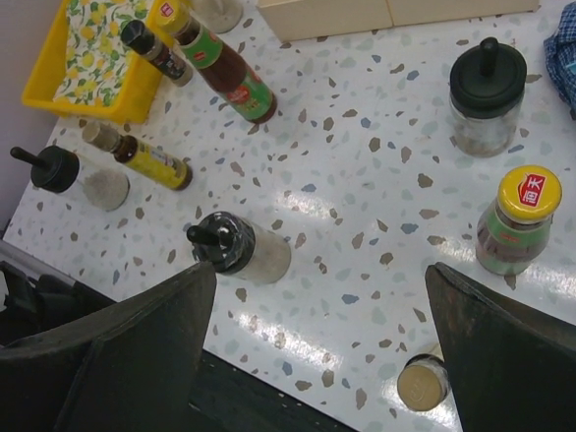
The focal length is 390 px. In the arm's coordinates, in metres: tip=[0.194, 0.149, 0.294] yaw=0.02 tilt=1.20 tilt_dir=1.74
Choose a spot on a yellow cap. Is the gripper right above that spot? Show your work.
Yellow cap: pixel (529, 190)
Going straight down, the gripper lands at: (420, 315)
Gap right in the picture ≈ 0.091 m
Gap up in the picture ≈ 0.055 m
Picture right, in the arm's axes = (cos(yaw), sin(yaw)) = (cos(0.02), sin(0.02)) = (1.000, 0.020)
Picture up, in the arm's axes = (-sin(yaw), cos(yaw)) = (-0.020, 1.000)
Move = gap right × picture right + gap up × picture up = 0.091 × (1.000, 0.020) + 0.055 × (-0.020, 1.000) = (0.090, 0.057) m
New position = tip + move = (0.194, 0.149) + (0.090, 0.057) = (0.284, 0.206) m
Distance to move = √(0.090² + 0.057²) = 0.107 m
Lined up (within 0.02 m)? 0.107 ≥ 0.02, so no
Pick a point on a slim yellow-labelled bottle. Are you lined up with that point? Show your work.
Slim yellow-labelled bottle: pixel (139, 155)
Going straight down, the gripper lands at: (420, 315)
Gap right in the picture ≈ -0.310 m
Gap up in the picture ≈ 0.192 m
Picture right, in the arm's axes = (cos(yaw), sin(yaw)) = (cos(0.02), sin(0.02)) = (1.000, 0.020)
Picture up, in the arm's axes = (-sin(yaw), cos(yaw)) = (-0.020, 1.000)
Move = gap right × picture right + gap up × picture up = -0.310 × (1.000, 0.020) + 0.192 × (-0.020, 1.000) = (-0.314, 0.186) m
New position = tip + move = (0.194, 0.149) + (-0.314, 0.186) = (-0.120, 0.335) m
Distance to move = √((-0.314)² + 0.186²) = 0.365 m
Lined up (within 0.02 m)? 0.365 ≥ 0.02, so no
